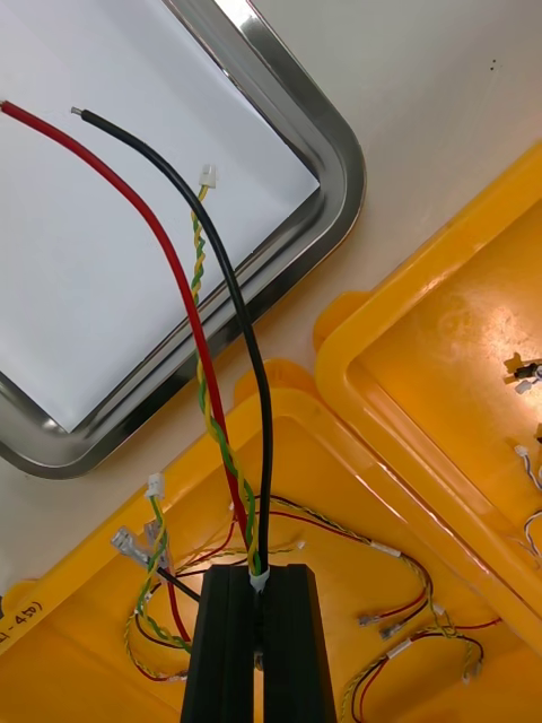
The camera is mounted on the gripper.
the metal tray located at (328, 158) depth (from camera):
8.5 in
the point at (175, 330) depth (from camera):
10.2 in
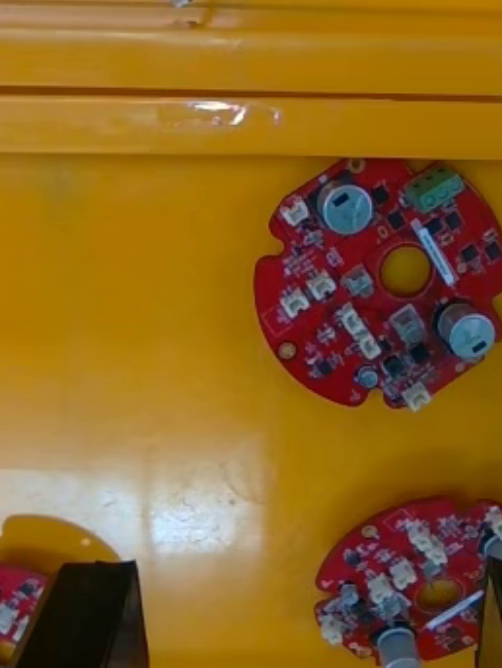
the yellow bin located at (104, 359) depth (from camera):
11.5 in
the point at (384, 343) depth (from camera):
10.7 in
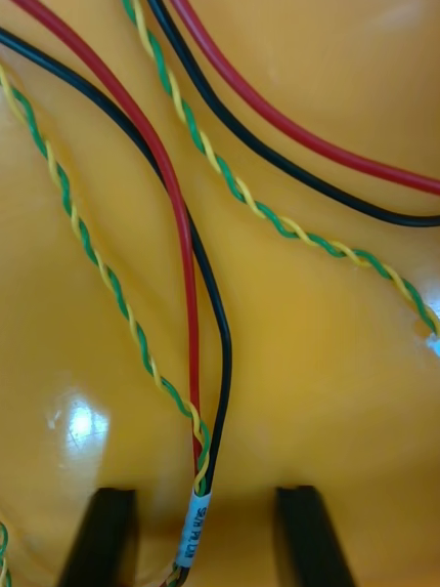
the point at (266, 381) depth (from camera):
3.3 in
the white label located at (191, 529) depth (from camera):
3.7 in
